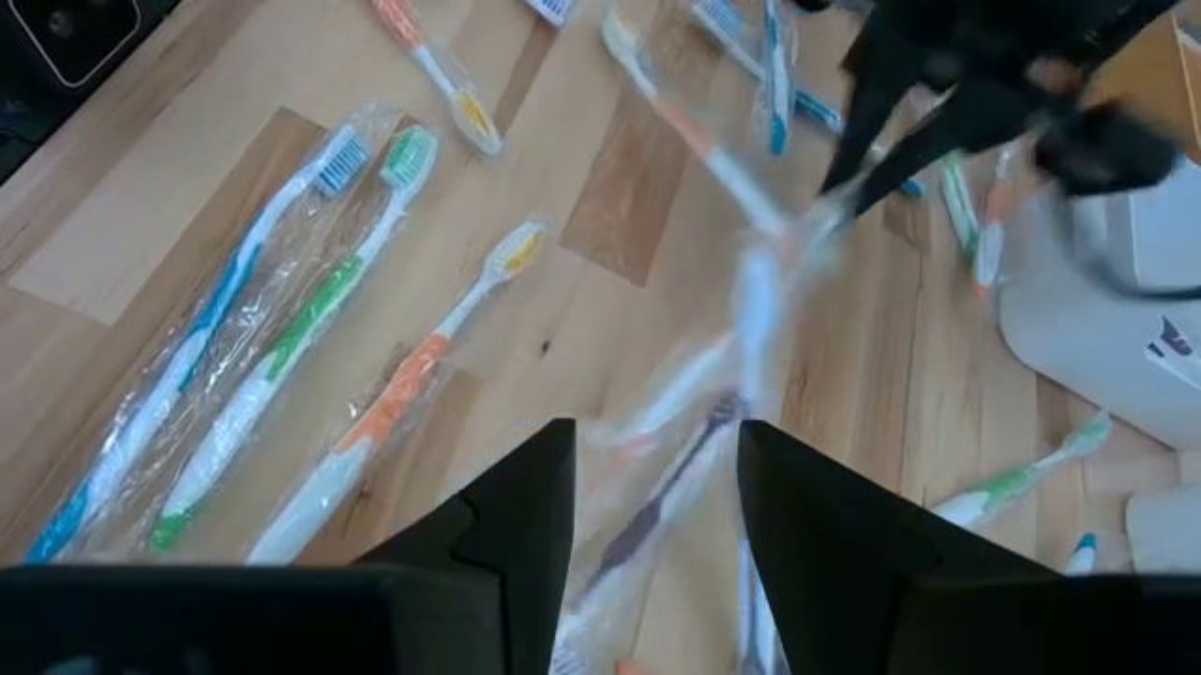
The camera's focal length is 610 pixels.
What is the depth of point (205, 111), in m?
0.24
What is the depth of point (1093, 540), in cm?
32.6
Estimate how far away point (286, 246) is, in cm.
23.2
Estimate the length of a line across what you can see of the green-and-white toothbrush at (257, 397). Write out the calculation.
True size ≈ 18.4 cm
Edge pixels: (160, 549), (430, 132)
Size in the image = √((430 − 160)² + (549 − 132)²) = 497 px
